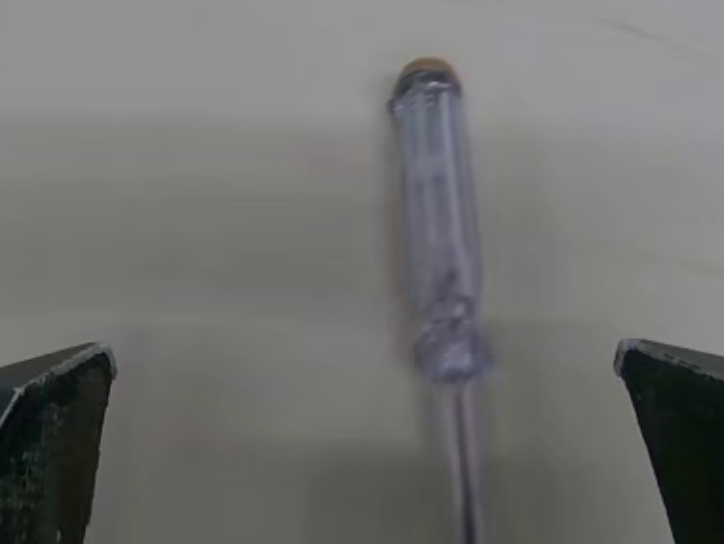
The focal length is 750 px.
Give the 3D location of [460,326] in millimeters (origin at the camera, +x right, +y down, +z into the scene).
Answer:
(16, 9, 121)

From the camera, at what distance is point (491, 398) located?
0.380 feet

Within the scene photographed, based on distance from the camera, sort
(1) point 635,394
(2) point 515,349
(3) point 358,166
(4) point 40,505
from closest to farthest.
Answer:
1. (4) point 40,505
2. (1) point 635,394
3. (2) point 515,349
4. (3) point 358,166

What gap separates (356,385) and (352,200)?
1.40 inches

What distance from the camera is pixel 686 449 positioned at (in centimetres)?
8.7

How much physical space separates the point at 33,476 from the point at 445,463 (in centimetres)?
6.2

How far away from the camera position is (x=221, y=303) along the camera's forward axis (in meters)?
0.12

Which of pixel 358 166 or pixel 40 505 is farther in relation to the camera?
pixel 358 166

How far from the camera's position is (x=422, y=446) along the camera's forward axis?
11.3 centimetres

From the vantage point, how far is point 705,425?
0.08 metres

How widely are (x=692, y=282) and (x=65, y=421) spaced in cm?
9.9

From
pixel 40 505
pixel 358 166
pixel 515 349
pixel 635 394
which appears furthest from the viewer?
pixel 358 166

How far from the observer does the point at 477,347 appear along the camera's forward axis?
119 mm

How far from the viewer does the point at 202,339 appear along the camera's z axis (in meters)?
0.12

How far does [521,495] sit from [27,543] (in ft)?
0.22

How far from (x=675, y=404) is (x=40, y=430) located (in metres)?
0.07

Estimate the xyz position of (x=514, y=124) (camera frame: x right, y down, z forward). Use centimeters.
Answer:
(2.8, -2.7, 14.5)

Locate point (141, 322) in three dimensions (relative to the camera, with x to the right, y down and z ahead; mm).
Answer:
(-36, 8, 118)

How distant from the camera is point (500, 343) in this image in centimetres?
11.9

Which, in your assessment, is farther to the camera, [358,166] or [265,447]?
[358,166]

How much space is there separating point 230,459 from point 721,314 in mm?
80

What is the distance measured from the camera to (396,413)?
11.6cm

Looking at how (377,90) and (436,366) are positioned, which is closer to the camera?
(436,366)
